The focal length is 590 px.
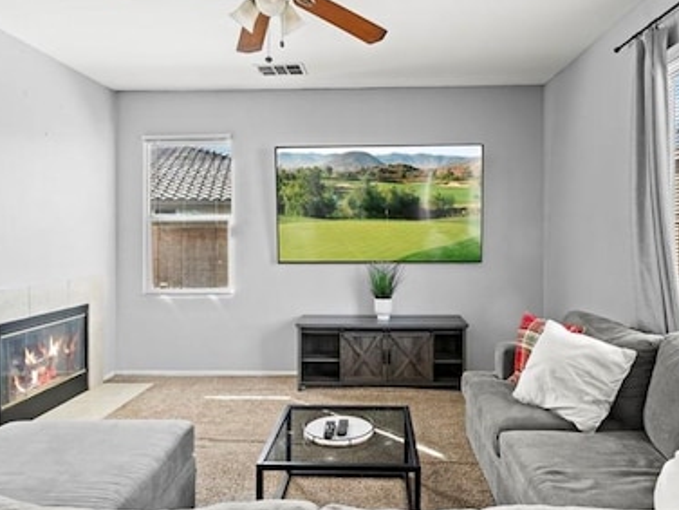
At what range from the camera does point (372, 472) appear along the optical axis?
2259mm

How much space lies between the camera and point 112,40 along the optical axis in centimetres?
401

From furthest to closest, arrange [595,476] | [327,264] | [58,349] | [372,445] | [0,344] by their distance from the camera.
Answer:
[327,264] → [58,349] → [0,344] → [372,445] → [595,476]

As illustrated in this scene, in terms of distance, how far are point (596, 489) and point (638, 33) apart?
2.43 metres

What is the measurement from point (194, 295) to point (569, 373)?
3.65m

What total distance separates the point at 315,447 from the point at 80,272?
3.09 metres

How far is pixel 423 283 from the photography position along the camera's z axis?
5.29 meters

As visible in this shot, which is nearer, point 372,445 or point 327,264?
point 372,445

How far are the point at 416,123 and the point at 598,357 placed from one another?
3.12 m

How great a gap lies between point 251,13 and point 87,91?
296 centimetres

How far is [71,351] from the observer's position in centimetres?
472

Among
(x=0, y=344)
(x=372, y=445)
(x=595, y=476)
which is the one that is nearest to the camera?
(x=595, y=476)

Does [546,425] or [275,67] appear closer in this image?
[546,425]

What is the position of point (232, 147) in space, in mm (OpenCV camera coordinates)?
(-967, -974, 5370)

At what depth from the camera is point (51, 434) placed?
2296 mm

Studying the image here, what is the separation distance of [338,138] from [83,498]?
13.1ft

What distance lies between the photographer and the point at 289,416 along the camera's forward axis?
2923 millimetres

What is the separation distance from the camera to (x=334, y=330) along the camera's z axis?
4895 millimetres

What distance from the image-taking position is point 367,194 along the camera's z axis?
528 centimetres

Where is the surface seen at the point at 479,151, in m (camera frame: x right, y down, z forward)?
(1.26, -0.93, 5.21)

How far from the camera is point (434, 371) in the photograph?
488cm

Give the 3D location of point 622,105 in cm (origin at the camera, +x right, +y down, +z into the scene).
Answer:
(171, -90, 349)

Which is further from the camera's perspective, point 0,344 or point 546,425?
point 0,344
